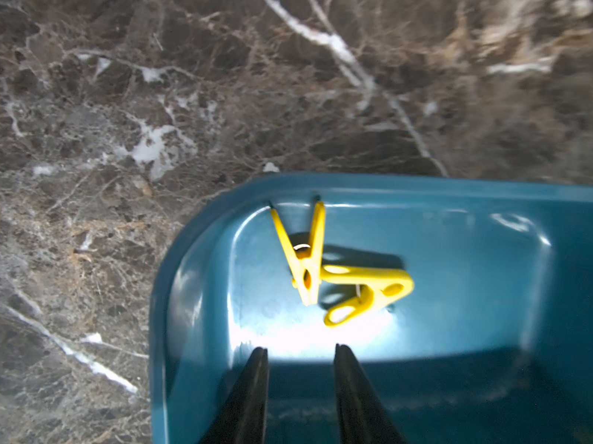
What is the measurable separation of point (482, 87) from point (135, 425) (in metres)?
0.297

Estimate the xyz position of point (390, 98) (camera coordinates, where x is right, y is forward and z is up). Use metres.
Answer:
(0.055, 0.144, 0.067)

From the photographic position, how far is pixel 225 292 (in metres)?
0.151

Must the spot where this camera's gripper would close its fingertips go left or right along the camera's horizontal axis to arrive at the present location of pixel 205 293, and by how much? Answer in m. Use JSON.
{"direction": "left", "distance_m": 0.051}

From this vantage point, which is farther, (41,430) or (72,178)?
(41,430)

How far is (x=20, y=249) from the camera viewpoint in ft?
0.450

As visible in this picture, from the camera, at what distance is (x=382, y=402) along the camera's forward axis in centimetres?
17.8

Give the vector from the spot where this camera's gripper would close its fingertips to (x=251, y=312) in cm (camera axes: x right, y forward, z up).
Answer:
(-2.8, 6.0, -0.5)

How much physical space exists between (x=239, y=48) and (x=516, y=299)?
0.773 feet

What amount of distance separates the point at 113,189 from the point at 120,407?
0.131 m

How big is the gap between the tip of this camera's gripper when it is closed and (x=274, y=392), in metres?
0.093

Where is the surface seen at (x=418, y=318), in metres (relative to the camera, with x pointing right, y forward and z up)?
(0.083, 0.171, -0.061)

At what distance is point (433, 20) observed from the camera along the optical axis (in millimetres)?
138

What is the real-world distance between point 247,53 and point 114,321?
0.163 meters

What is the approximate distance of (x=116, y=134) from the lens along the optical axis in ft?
0.431

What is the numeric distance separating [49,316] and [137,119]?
0.389 feet

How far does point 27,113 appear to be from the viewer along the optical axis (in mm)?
125

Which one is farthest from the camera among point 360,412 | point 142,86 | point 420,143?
point 420,143

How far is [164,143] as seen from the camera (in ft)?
0.442

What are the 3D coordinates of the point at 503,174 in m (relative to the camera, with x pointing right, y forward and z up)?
(0.135, 0.161, 0.029)

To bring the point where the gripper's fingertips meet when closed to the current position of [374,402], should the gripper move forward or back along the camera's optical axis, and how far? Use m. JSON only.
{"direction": "back", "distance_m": 0.029}

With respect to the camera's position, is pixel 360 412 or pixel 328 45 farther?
pixel 328 45

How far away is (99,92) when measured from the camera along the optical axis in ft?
0.415

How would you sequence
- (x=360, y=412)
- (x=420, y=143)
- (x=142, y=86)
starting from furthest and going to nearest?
(x=420, y=143) > (x=142, y=86) > (x=360, y=412)

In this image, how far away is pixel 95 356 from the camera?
154 millimetres

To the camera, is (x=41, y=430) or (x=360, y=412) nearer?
(x=360, y=412)
